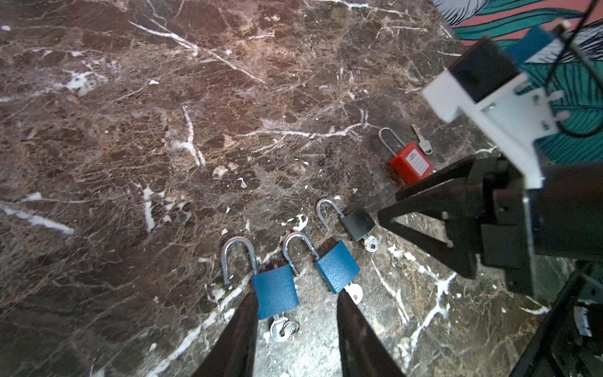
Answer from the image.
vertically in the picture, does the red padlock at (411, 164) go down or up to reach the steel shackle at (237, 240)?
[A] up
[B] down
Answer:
B
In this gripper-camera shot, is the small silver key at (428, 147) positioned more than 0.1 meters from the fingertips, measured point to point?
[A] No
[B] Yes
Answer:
B
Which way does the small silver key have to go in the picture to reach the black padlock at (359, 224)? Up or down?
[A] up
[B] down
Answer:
B
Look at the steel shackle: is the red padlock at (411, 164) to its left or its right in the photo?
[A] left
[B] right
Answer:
B
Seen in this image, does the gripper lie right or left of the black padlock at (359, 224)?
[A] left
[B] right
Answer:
A
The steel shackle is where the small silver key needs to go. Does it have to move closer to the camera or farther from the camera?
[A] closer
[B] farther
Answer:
A
